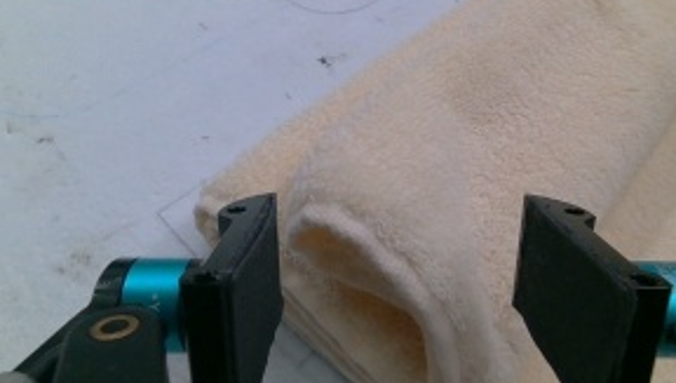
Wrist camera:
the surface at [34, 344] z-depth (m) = 0.14
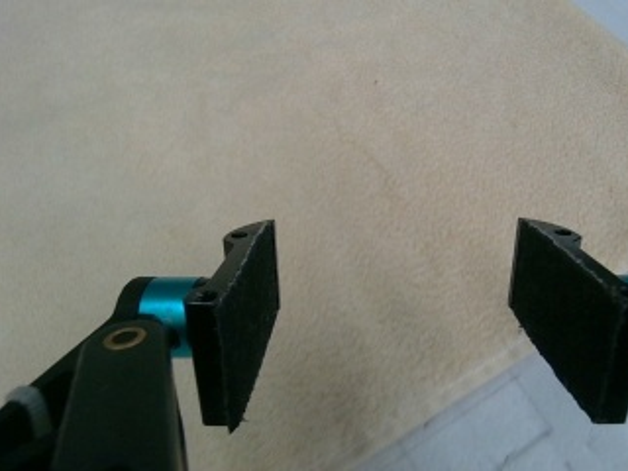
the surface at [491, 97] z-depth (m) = 0.21
